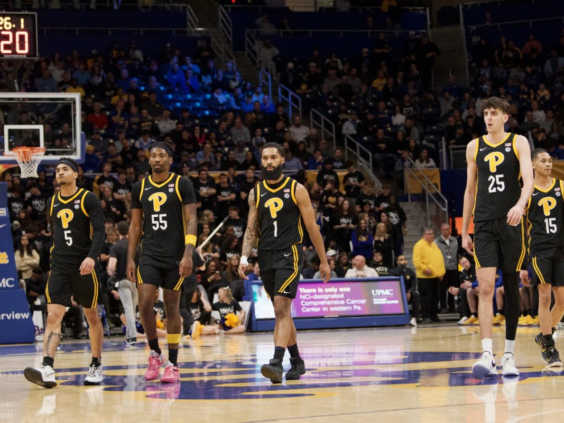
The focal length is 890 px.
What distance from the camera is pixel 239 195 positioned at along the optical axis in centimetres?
2101

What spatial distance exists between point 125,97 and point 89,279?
53.0 ft

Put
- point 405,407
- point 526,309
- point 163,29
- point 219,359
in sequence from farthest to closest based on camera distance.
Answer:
point 163,29 > point 526,309 > point 219,359 > point 405,407

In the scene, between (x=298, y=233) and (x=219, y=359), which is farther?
(x=219, y=359)

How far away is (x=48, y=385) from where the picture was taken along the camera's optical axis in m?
8.34

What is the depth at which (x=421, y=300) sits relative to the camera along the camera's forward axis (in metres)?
19.6

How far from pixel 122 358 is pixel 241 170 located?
36.1 ft

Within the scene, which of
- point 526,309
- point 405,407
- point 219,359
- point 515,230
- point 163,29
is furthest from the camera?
point 163,29

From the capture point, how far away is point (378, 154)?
25.0 meters

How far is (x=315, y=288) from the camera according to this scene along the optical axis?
18285 mm

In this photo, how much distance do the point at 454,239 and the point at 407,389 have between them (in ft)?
45.2

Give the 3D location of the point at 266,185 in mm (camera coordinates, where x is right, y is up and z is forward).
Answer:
(-155, 251, 8757)

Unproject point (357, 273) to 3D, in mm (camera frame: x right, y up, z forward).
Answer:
(1588, -1303, 18930)

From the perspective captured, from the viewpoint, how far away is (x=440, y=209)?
2363 cm

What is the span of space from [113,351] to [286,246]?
562 cm

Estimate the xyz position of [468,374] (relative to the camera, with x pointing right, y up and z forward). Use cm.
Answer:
(173, -151, 831)

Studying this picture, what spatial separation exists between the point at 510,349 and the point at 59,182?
4.63 metres

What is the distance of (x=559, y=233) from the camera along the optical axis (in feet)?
32.1

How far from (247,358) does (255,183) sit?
34.4ft

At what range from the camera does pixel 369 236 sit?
20260 millimetres

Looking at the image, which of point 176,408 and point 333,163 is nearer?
point 176,408

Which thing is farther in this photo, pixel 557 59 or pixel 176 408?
pixel 557 59

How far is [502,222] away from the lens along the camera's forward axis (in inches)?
322
